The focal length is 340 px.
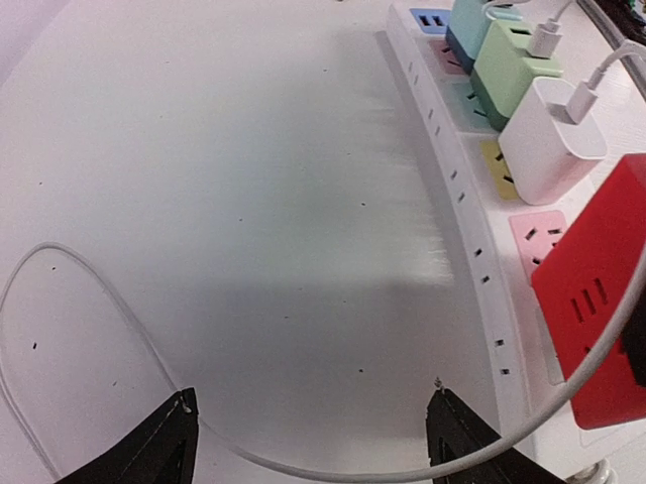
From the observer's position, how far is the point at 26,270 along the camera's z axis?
173 millimetres

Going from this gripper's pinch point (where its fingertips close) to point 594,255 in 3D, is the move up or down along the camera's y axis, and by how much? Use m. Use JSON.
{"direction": "up", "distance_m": 0.048}

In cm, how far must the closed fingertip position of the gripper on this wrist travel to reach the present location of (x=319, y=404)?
5.1

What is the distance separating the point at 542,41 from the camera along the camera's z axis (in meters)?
0.108

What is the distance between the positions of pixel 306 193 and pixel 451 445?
13.9cm

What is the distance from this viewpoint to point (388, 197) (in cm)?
17.8

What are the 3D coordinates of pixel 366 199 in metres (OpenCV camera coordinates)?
(0.028, -0.019, 0.178)

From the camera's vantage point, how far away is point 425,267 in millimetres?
161

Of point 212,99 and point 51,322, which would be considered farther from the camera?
point 212,99

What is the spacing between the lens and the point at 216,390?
0.144 meters

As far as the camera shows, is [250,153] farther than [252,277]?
Yes

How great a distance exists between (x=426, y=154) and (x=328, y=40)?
12.5cm

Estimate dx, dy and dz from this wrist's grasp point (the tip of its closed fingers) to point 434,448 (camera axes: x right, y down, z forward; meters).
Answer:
(0.037, 0.011, -0.008)

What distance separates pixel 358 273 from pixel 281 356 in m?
0.053

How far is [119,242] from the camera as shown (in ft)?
0.581

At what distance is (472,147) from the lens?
0.151 m

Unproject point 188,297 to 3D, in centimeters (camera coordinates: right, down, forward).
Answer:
(-6.2, 3.1, 16.2)

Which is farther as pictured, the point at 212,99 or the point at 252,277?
the point at 212,99

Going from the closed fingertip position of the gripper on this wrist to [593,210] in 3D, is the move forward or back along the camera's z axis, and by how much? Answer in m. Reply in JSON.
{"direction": "back", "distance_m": 0.023}

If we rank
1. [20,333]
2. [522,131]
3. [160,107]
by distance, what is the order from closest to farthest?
[522,131]
[20,333]
[160,107]

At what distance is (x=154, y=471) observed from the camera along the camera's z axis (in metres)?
0.064

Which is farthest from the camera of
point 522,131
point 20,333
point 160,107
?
point 160,107

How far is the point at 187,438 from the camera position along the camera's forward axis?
84 millimetres

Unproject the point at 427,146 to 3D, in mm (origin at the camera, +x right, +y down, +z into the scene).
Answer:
(67, -52, 190)

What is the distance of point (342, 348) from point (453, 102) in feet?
0.450

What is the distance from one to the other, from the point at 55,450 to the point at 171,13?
375 mm
